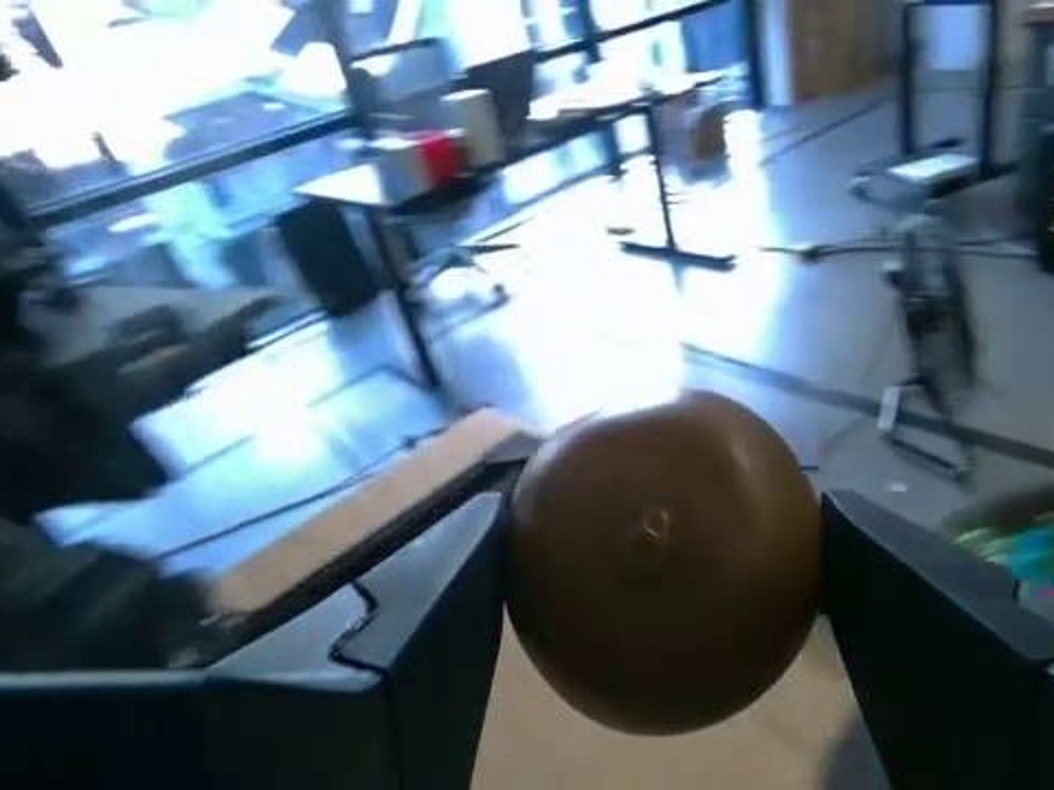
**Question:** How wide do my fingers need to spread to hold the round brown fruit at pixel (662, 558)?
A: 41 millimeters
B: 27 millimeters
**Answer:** A: 41 millimeters

